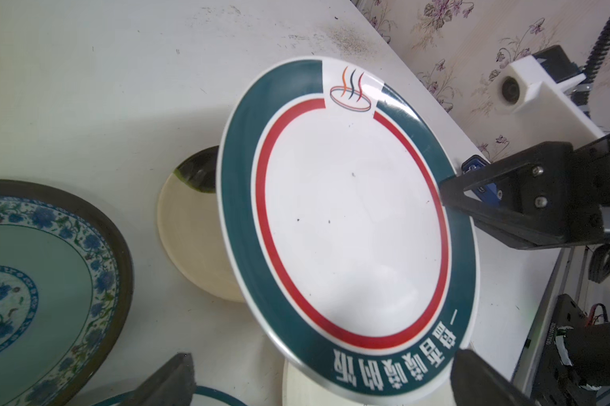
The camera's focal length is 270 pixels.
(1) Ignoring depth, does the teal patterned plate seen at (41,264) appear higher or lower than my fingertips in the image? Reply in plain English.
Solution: The teal patterned plate seen at (41,264) is higher in the image.
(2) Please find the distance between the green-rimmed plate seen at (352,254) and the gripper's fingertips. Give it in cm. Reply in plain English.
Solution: Distance from the fingertips to the green-rimmed plate seen at (352,254): 6.2 cm.
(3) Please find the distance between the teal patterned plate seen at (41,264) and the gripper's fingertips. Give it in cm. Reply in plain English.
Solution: Distance from the fingertips to the teal patterned plate seen at (41,264): 20.2 cm.
